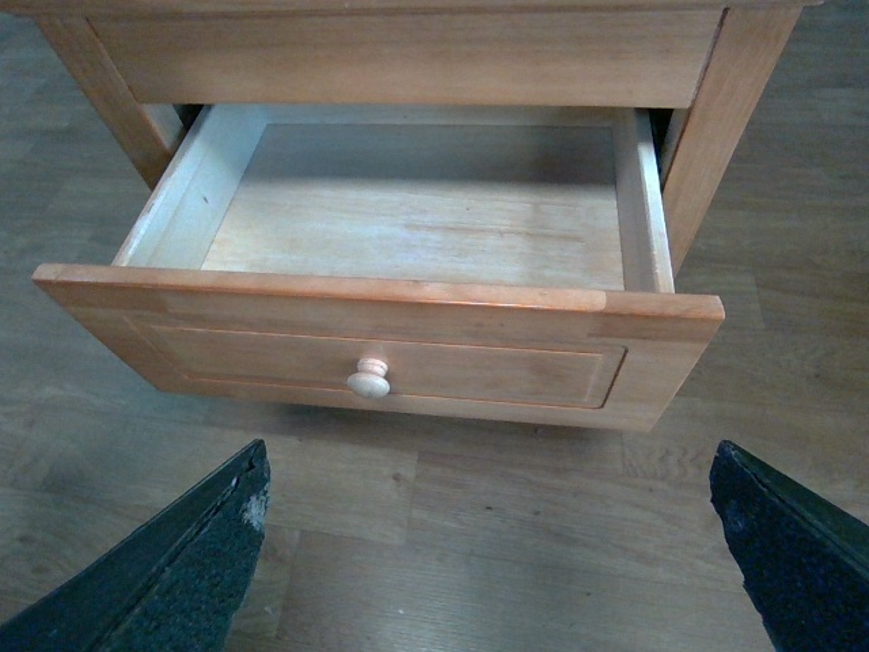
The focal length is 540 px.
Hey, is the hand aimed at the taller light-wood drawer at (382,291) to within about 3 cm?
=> no
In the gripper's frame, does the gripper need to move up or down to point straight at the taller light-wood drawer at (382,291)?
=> down
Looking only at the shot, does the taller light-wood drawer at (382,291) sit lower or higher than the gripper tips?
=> higher
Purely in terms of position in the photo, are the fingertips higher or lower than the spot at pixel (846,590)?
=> higher
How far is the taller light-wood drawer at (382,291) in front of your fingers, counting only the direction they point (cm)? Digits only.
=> 17.1
